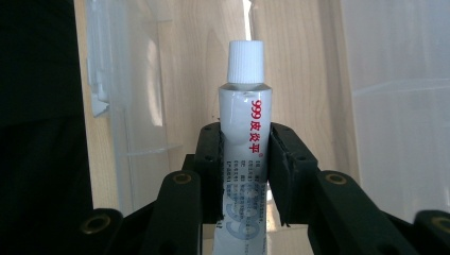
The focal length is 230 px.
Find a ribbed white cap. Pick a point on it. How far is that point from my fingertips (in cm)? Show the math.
Where the fingertips would meet: at (242, 140), depth ≈ 11.2 cm
Ribbed white cap: at (245, 56), depth ≈ 8.9 cm
Forward = object depth − fingertip depth = 8.9 − 11.2 = -2.3 cm
Right of the fingertips ≈ -0.1 cm
Down from the fingertips ≈ -3.4 cm
Straight-line distance = √(forward² + right² + down²) = √((-2.3)² + (-0.1)² + (-3.4)²) = 4.1 cm
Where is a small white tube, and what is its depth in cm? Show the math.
Position in the image: (244, 94)
Opposite edges: (224, 147), (267, 148)
Size in the image = √((267 − 224)² + (148 − 147)²) = 43 px
Real size ≈ 1.7 cm
Distance = focal length × real size / size in the image = 230 × 1.7 / 43 = 9.1 cm
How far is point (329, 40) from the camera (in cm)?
23.3
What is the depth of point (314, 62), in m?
0.23
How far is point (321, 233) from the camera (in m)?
0.07
